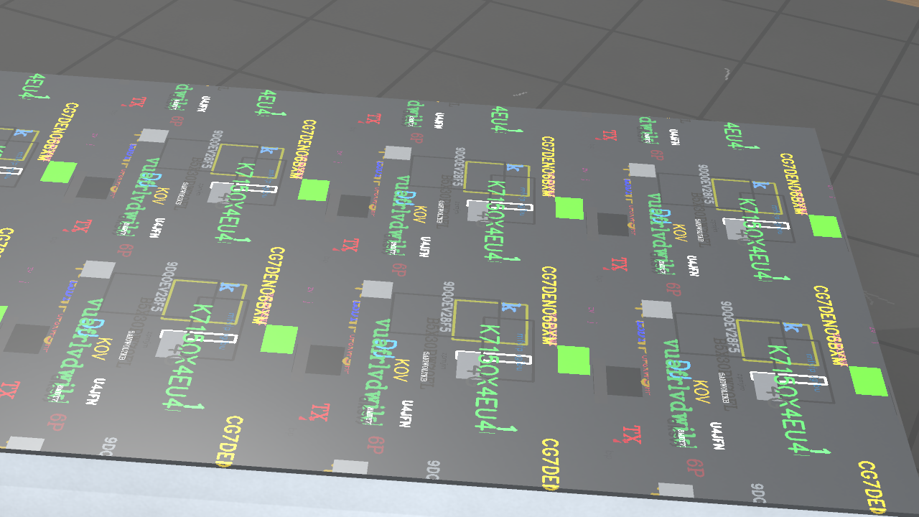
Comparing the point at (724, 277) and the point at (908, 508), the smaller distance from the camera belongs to the point at (908, 508).
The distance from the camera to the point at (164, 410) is 0.299 meters.
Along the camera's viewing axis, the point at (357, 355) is 0.317 meters out.
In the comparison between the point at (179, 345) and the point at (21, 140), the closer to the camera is the point at (179, 345).
